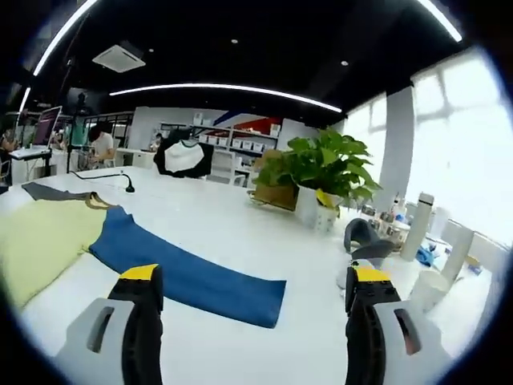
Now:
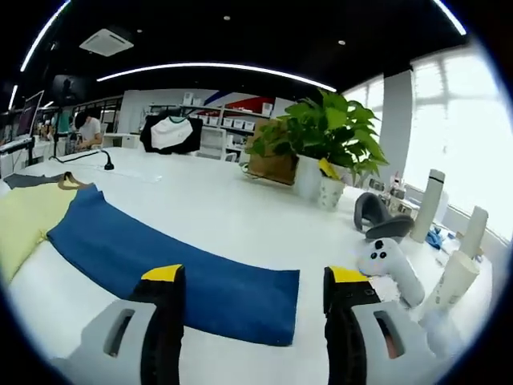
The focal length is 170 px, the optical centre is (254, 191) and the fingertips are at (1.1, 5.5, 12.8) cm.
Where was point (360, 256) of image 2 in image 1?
[340, 272]
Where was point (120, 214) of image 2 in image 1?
[150, 235]
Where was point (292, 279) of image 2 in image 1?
[280, 286]
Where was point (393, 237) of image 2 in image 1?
[373, 258]
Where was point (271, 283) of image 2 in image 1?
[265, 288]
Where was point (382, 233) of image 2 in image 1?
[364, 255]
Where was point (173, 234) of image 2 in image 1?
[195, 252]
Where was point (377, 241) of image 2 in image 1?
[353, 262]
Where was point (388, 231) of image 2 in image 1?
[369, 253]
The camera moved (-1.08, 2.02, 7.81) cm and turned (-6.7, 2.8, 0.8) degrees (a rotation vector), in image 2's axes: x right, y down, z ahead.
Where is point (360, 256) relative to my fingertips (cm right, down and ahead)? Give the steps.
Same point in image 1: (340, 272)
Lens distortion: too large to triangulate
Depth ≈ 20.9 cm
Right of the camera ≈ 16.2 cm
Down from the camera ≈ 9.9 cm
From the fingertips = (right, down, depth) − fingertips = (16.2, 9.9, 20.9) − (1.1, 5.5, 12.8) = (15.1, 4.4, 8.1) cm
Between the fingers? no
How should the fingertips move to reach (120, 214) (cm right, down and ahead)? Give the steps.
Same point in image 1: (150, 235)
Lens distortion: too large to triangulate
Depth ≈ 19.9 cm
Right of the camera ≈ -20.6 cm
Down from the camera ≈ 3.5 cm
From the fingertips = (right, down, depth) − fingertips = (-20.6, 3.5, 19.9) − (1.1, 5.5, 12.8) = (-21.7, -2.0, 7.1) cm
Between the fingers? no
